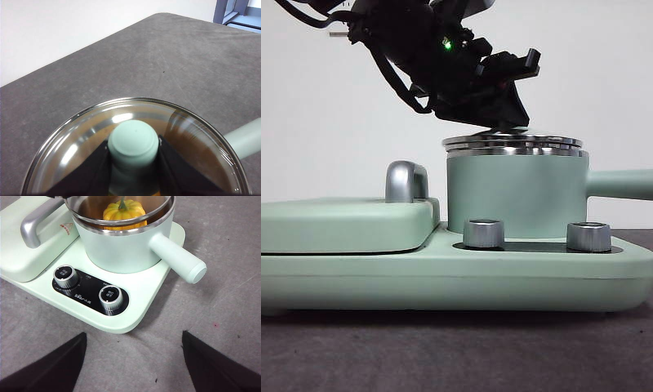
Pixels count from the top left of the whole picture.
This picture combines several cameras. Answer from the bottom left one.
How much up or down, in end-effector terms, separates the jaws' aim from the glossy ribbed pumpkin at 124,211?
It's 8.8 cm up.
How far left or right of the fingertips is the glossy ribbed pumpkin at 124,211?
1.5 cm to the left, more or less.
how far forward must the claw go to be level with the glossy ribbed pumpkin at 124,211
Approx. 23.5 cm.
